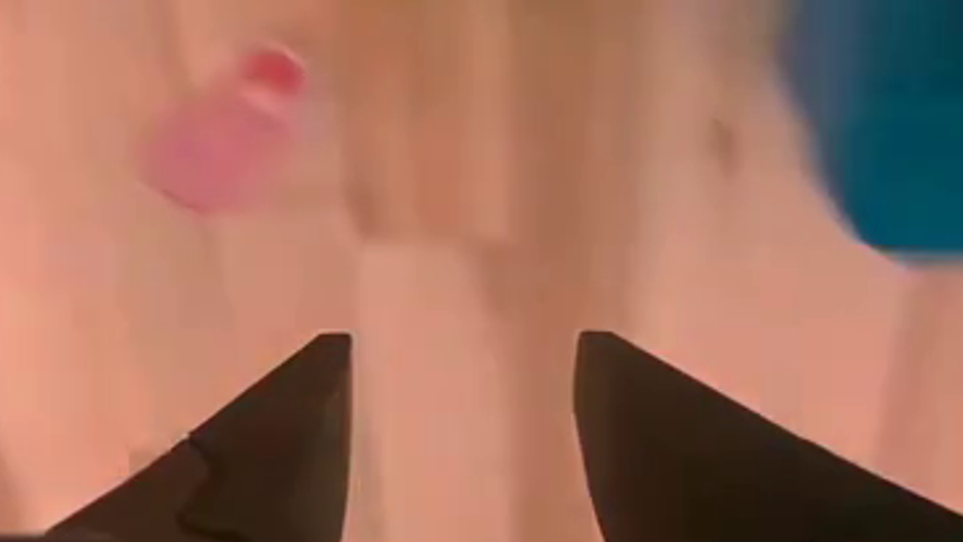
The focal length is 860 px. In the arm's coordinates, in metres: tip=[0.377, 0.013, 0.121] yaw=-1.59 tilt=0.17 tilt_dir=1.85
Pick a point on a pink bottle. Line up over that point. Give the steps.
Pink bottle: at (219, 135)
Spot straight below the gripper: (507, 94)
Error right in the image ~ -0.081 m
Error up in the image ~ -0.016 m
Image right, in the arm's axes = (cos(yaw), sin(yaw)) = (cos(-1.59), sin(-1.59)) = (-0.019, -1.000)
Image up, in the arm's axes = (-sin(yaw), cos(yaw)) = (1.000, -0.019)
Move = error right * image right + error up * image up = -0.081 * (-0.019, -1.000) + (-0.016) * (1.000, -0.019) = (-0.014, 0.081) m
New position = tip + move = (0.377, 0.013) + (-0.014, 0.081) = (0.363, 0.094) m
Distance to move = sqrt((-0.014)**2 + 0.081**2) = 0.082 m
Lined up before moving (within 0.02 m)? 0.082 >= 0.02, so no
